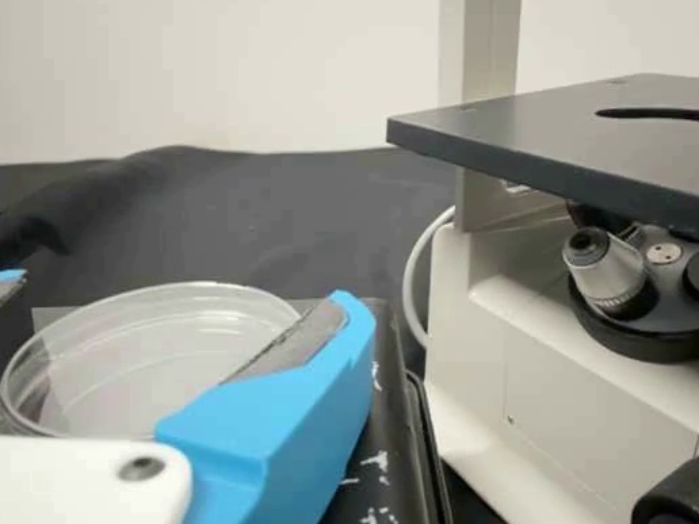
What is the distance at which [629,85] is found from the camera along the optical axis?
1.001 feet

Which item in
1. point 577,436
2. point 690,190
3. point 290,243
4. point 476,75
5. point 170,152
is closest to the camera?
point 690,190

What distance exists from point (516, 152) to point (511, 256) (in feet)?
0.368

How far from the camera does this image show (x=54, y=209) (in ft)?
2.097

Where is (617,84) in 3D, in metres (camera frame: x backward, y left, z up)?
(-0.312, -0.142, 0.094)

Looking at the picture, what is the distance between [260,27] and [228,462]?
98.7 cm

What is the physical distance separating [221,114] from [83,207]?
409mm

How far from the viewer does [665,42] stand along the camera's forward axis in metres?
0.898

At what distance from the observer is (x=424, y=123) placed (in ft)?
0.819

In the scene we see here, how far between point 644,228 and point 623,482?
4.14 inches

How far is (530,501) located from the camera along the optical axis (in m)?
0.272

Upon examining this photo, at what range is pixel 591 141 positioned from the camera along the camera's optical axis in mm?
205

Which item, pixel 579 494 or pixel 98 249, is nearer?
pixel 579 494

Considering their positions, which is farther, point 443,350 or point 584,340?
point 443,350

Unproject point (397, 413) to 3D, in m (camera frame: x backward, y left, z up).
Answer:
(-0.171, -0.014, -0.044)

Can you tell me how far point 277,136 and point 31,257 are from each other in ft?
1.770

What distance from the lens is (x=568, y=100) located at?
0.916 ft

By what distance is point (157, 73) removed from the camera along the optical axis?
100.6 centimetres

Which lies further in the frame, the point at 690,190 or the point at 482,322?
the point at 482,322

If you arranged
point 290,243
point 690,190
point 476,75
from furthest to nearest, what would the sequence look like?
point 290,243
point 476,75
point 690,190

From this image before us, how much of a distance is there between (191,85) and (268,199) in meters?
0.359

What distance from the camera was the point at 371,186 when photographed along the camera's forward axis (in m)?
0.803

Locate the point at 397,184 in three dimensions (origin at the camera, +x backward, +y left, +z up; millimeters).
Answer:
(-800, -66, 106)
